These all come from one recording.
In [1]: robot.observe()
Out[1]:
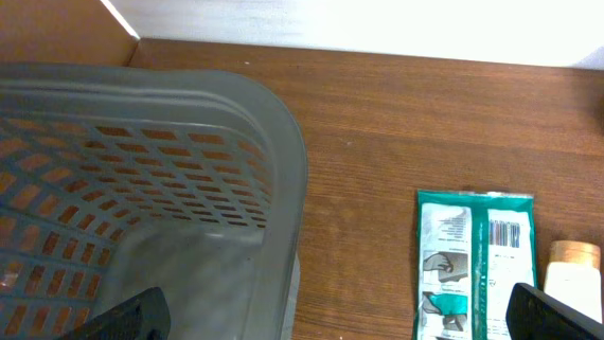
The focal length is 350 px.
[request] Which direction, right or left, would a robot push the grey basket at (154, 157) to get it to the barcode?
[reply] Right.
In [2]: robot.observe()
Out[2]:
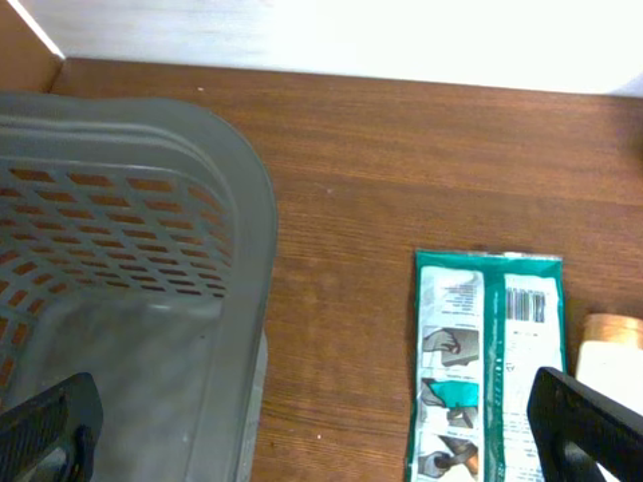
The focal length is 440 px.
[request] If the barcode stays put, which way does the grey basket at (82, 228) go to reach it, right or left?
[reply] Right.
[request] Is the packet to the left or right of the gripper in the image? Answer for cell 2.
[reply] Right.
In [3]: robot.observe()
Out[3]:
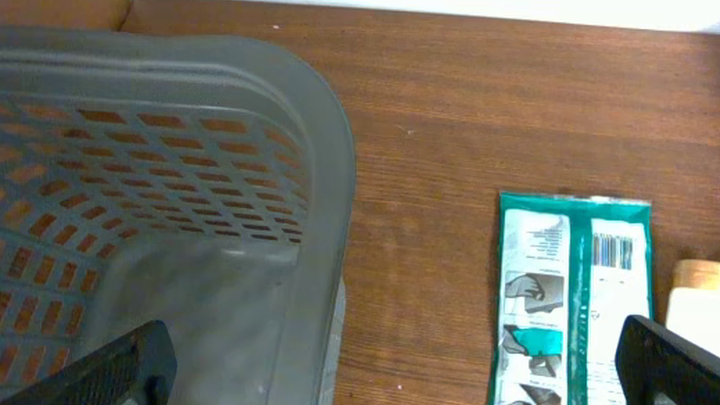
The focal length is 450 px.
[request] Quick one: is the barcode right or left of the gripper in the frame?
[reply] Right.
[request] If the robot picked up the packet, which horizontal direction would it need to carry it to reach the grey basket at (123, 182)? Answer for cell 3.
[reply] Left.
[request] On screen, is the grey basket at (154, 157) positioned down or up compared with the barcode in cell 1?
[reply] Up.
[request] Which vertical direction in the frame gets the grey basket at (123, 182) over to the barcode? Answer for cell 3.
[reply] Down.
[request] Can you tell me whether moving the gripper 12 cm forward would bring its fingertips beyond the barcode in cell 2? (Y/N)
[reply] N.
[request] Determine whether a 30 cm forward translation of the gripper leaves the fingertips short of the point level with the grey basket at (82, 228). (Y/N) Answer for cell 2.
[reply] N.
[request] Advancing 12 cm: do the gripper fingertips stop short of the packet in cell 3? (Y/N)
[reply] Y.
